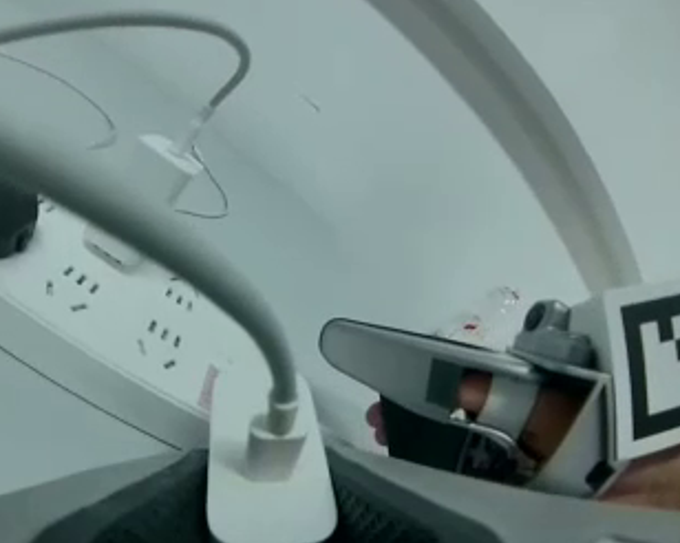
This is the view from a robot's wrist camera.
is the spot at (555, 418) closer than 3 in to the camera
Nope.
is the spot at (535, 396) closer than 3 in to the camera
Nope.
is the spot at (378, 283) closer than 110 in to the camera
Yep.
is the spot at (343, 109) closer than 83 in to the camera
Yep.
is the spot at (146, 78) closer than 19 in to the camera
Nope.
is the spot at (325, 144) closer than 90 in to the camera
Yep.
